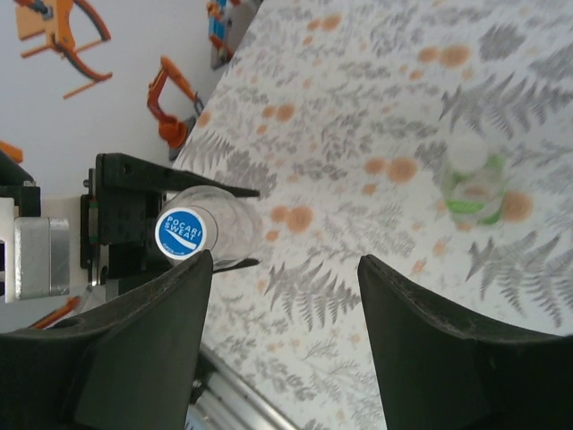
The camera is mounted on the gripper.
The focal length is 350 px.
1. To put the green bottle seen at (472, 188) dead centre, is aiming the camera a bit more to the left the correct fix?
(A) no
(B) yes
(A)
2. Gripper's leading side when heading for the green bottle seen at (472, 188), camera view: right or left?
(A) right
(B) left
(A)
